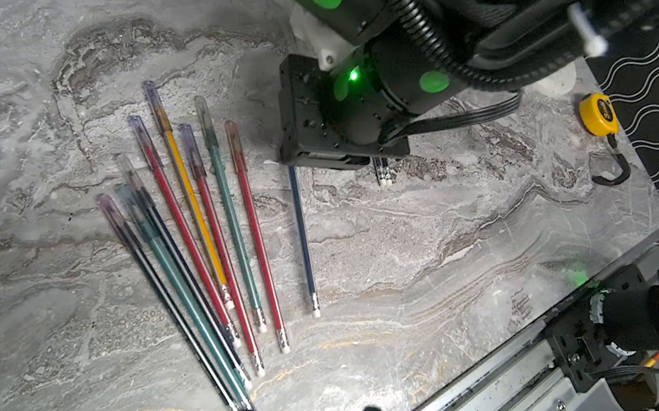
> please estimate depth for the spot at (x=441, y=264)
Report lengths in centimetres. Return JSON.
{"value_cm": 42.7}
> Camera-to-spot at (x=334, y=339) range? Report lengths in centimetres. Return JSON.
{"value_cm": 35.2}
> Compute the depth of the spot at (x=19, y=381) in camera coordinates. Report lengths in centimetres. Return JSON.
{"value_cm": 25.4}
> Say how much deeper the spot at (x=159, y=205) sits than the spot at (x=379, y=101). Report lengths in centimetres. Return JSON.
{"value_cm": 7.3}
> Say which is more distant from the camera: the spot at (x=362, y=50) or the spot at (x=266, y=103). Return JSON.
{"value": "spot at (x=266, y=103)"}
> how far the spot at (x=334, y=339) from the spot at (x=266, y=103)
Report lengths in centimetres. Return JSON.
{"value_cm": 21.5}
